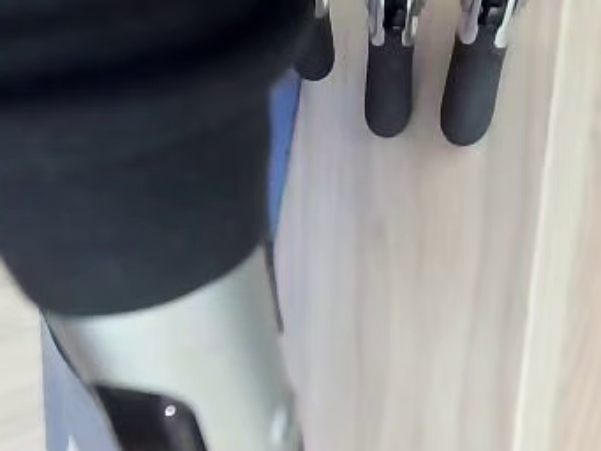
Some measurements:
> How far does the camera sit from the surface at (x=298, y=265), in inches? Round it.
Roughly 7 in.
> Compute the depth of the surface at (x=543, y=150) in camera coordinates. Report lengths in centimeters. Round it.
Maybe 11 cm.
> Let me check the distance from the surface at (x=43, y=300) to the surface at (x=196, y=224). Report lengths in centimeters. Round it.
That's roughly 2 cm.
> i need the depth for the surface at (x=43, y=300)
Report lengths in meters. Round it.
I'd say 0.06 m.
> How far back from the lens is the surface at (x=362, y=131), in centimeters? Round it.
Roughly 15 cm from the viewpoint.
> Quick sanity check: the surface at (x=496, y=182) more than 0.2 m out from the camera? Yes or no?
No
